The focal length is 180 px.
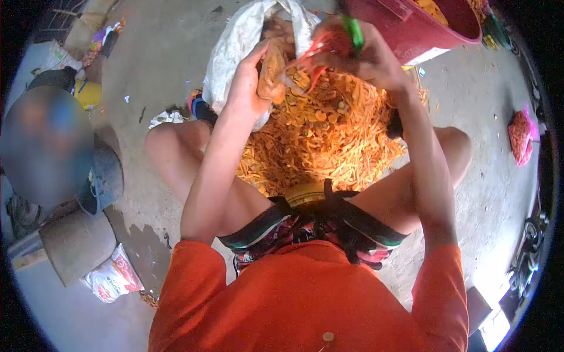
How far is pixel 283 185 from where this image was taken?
0.755 meters

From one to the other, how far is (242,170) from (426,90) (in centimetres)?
102.6

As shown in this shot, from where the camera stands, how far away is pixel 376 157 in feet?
2.229

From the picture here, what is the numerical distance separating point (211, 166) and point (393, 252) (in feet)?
3.355

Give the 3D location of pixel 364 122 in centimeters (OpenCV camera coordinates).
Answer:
(27.8, -16.9, 50.2)

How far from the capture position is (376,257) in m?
0.353

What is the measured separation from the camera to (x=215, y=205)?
0.296 meters

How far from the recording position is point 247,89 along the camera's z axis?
23.5cm

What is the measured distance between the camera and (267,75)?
241mm

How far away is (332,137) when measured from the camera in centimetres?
54.2

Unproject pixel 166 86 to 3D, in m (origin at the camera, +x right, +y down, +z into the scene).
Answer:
(-0.636, -0.525, 0.824)

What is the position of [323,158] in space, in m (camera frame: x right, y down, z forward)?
(0.161, -0.060, 0.595)

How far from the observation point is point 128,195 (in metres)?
1.006

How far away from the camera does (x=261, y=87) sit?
0.247 m

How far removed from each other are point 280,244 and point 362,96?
1.515 feet
